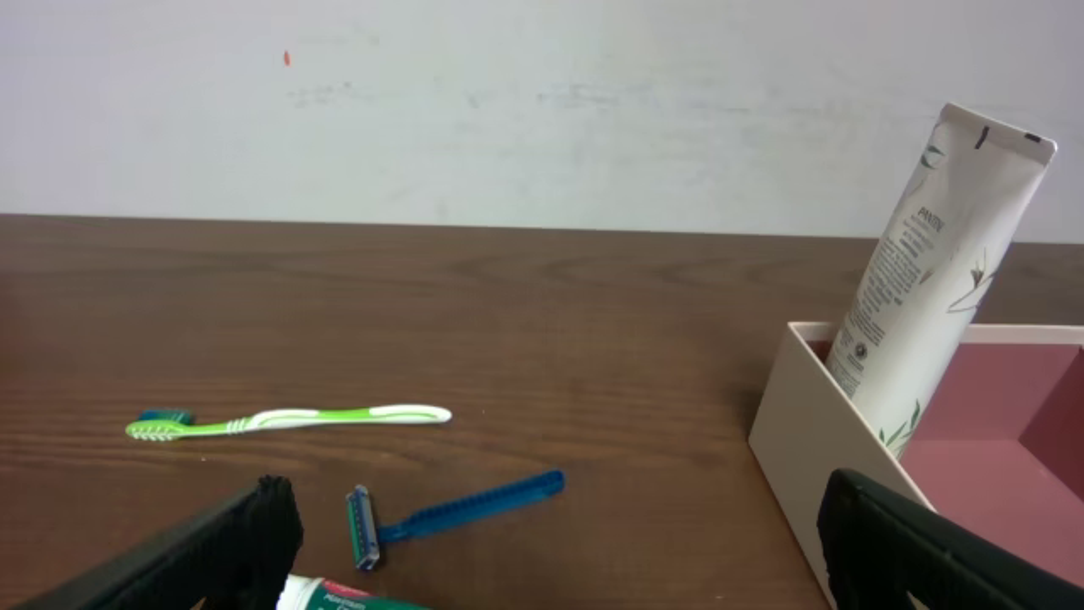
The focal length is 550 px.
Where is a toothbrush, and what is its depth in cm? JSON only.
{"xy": [163, 424], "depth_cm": 33.0}
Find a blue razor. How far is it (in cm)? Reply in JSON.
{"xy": [434, 519], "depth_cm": 28.8}
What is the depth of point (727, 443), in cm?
35.2
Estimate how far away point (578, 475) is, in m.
0.321
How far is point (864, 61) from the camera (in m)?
0.552
